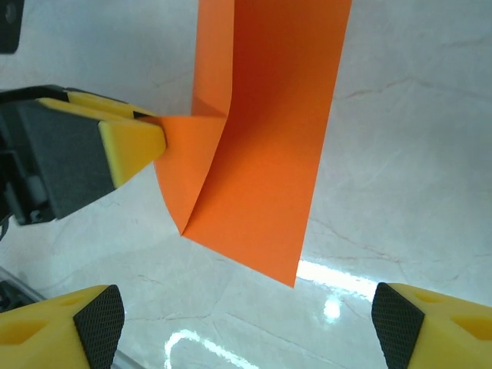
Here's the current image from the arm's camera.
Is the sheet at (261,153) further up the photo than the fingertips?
yes

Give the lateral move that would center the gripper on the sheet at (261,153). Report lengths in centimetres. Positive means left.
-1.0

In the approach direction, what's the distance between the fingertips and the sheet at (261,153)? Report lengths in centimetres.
10.5

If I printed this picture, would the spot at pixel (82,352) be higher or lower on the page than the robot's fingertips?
lower

